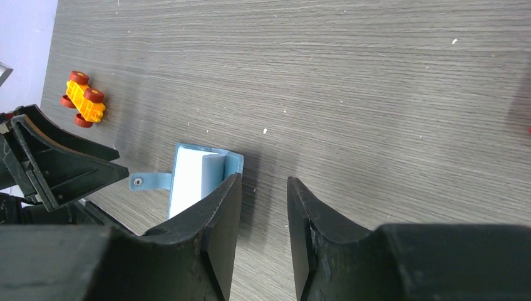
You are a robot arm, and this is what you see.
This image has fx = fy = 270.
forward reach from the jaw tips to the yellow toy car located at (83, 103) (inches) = 10.1
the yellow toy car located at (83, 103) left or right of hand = left
